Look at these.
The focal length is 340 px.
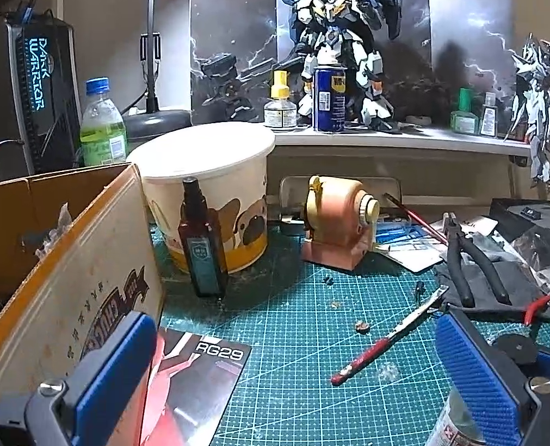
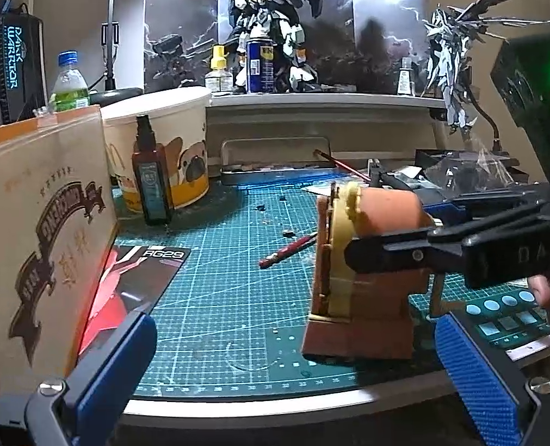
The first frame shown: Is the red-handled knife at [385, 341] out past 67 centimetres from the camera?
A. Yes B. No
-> B
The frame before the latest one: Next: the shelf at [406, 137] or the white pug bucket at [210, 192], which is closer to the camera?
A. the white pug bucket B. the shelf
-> A
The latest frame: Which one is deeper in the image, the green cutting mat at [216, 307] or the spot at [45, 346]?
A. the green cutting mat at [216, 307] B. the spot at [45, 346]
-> A
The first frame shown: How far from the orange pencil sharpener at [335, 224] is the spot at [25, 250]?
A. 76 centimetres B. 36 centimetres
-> B
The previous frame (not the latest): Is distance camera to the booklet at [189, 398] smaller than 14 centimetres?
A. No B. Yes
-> A
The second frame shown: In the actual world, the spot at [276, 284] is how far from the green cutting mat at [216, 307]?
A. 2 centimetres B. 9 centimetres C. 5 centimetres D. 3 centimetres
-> C
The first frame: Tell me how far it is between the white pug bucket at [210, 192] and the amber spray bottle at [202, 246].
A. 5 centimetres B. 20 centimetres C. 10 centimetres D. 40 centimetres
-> A
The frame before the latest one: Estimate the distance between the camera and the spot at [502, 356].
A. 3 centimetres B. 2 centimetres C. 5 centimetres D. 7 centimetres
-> D
